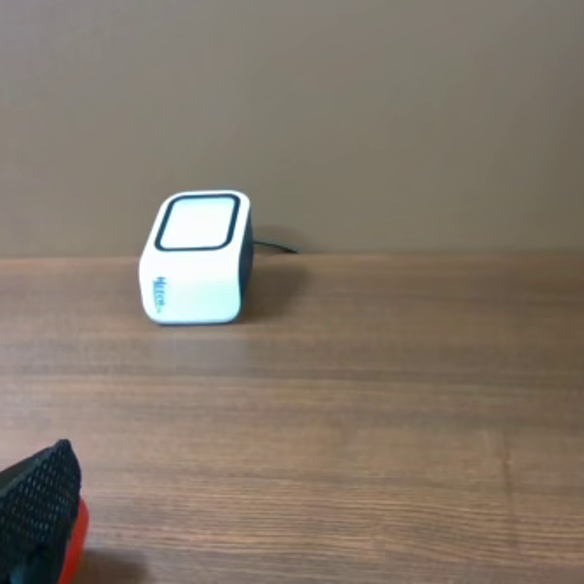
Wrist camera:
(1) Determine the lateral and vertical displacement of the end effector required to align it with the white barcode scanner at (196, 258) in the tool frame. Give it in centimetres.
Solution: 13.9 centimetres to the left, 12.7 centimetres down
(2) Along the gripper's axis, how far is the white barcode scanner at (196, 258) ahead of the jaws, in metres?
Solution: 0.380 metres
